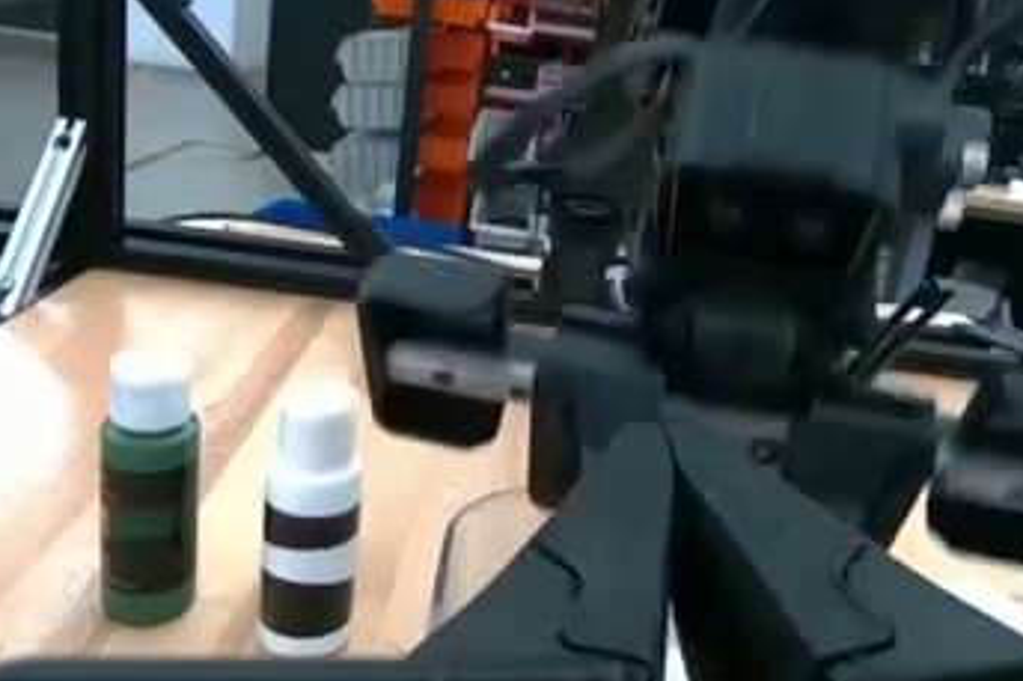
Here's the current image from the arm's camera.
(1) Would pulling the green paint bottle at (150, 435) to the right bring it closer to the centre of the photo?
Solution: yes
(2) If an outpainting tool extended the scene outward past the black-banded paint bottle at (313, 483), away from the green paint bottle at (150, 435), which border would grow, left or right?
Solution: right
